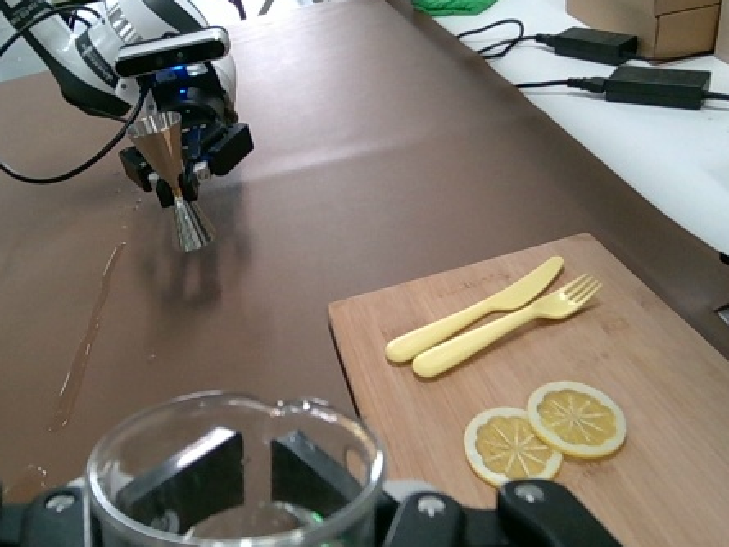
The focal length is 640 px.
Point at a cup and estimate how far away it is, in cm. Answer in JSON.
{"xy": [230, 500], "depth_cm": 13.4}
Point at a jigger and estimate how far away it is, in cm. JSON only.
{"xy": [154, 133], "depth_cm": 54.0}
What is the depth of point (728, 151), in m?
0.654
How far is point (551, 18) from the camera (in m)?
1.086
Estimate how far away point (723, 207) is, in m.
0.578
